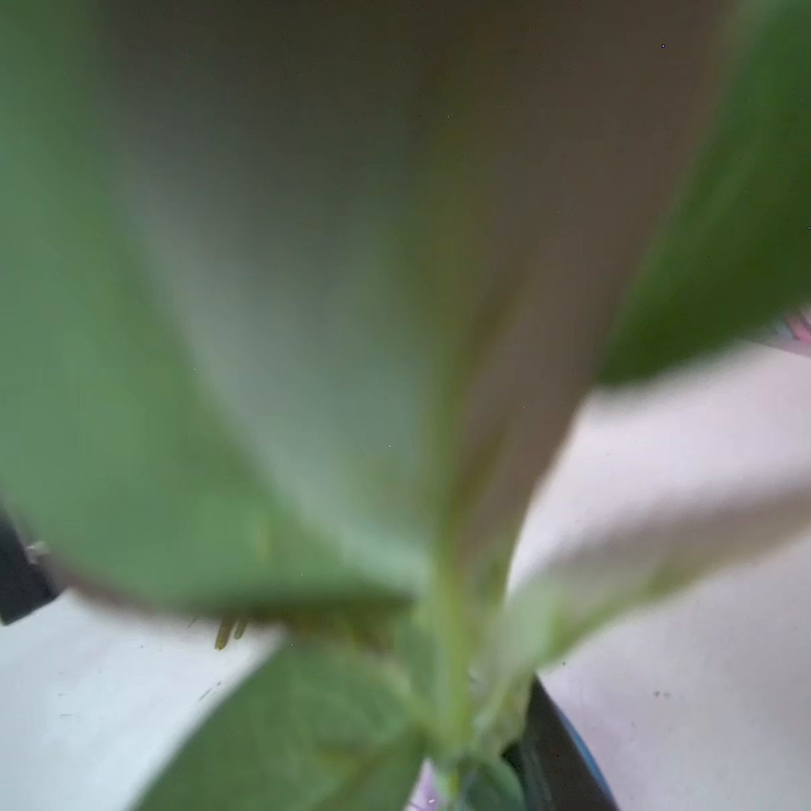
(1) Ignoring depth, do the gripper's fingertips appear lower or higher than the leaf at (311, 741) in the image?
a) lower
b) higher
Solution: b
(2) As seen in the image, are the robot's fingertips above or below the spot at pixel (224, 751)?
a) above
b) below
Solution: a
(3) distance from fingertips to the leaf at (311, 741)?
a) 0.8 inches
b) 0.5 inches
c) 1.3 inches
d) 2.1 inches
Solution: c
